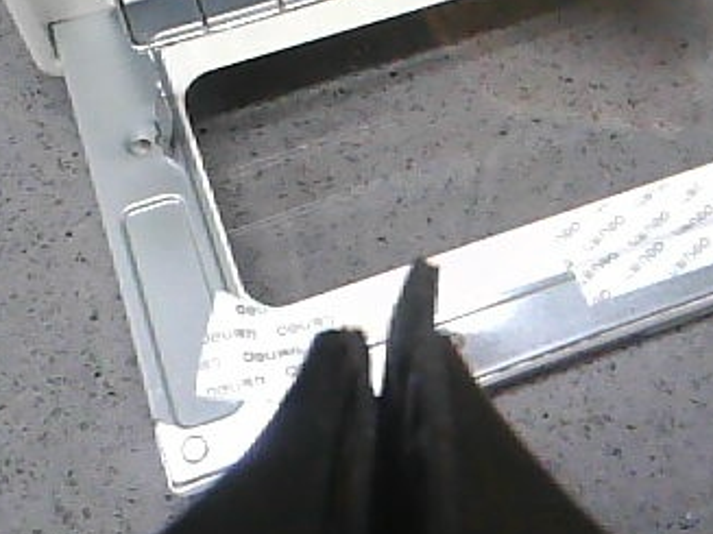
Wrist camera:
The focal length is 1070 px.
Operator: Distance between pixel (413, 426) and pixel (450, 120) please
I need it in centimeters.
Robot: I get 28 centimeters.
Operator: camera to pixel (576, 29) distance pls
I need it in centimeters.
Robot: I'd estimate 38 centimeters.
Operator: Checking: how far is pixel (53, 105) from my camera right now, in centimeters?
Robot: That's 38 centimeters.
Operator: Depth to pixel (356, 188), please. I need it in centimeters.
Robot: It's about 36 centimeters away.
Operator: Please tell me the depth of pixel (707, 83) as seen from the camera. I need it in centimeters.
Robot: 37 centimeters.
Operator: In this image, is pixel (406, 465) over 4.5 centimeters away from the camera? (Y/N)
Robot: Y
